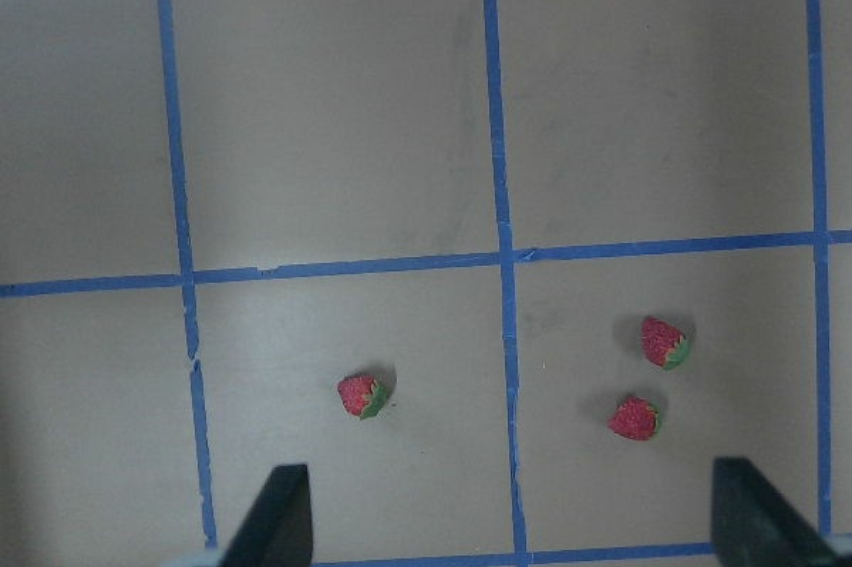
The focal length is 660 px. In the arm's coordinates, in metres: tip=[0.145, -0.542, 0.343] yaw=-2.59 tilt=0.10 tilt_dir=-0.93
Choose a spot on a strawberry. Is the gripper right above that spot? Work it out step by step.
Strawberry: pixel (361, 392)
Where the gripper would land: (482, 311)
Offset right in the picture: about -0.090 m
Offset up in the picture: about -0.055 m
Picture right, in the arm's axes = (cos(yaw), sin(yaw)) = (cos(-2.59), sin(-2.59)) = (-0.852, -0.524)
Picture up, in the arm's axes = (-sin(yaw), cos(yaw)) = (0.524, -0.852)
Move = offset right * picture right + offset up * picture up = -0.090 * (-0.852, -0.524) + (-0.055) * (0.524, -0.852) = (0.048, 0.094) m
New position = tip + move = (0.145, -0.542) + (0.048, 0.094) = (0.193, -0.448) m
Distance to move = sqrt(0.048^2 + 0.094^2) = 0.106 m
Lined up (within 0.02 m)? 0.106 >= 0.02, so no
